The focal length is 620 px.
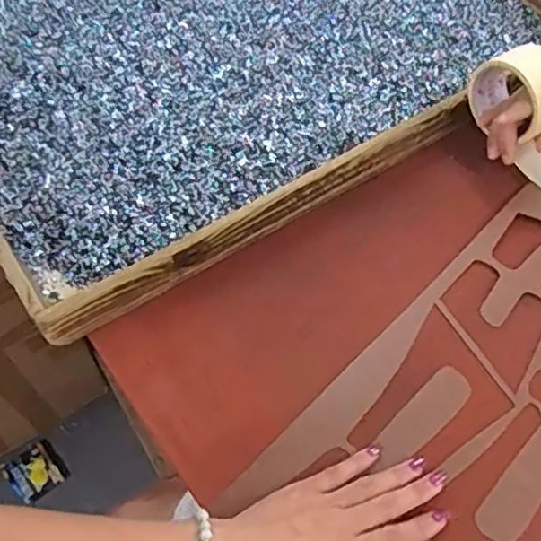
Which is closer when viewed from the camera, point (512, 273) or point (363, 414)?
point (363, 414)

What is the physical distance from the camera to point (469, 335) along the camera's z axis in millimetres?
562

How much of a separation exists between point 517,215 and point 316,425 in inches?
11.78

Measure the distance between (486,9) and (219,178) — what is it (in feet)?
1.415

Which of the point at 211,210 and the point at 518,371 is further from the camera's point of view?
the point at 211,210

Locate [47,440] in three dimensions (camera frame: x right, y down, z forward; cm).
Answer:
(-40.9, 31.0, 119.5)

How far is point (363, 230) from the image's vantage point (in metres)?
0.618

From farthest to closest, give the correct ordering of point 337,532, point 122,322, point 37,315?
point 122,322, point 37,315, point 337,532

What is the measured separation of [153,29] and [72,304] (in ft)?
1.268

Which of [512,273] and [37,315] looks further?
[512,273]

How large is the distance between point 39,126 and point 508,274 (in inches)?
19.32

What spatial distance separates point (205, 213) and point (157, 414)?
0.627 feet

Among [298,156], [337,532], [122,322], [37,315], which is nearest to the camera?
[337,532]

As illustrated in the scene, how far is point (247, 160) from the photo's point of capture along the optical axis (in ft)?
2.068

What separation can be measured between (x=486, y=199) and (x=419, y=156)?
3.56 inches

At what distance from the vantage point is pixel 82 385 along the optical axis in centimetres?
115.5

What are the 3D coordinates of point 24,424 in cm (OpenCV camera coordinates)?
(-43.0, 26.9, 114.2)

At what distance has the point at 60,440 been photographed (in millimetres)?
1195

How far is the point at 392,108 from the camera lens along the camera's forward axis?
2.222 ft

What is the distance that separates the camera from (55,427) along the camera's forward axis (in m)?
1.197

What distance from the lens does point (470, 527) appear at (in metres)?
0.476

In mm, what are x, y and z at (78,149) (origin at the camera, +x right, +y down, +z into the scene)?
(-192, -123, 635)

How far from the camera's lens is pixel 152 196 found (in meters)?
0.606
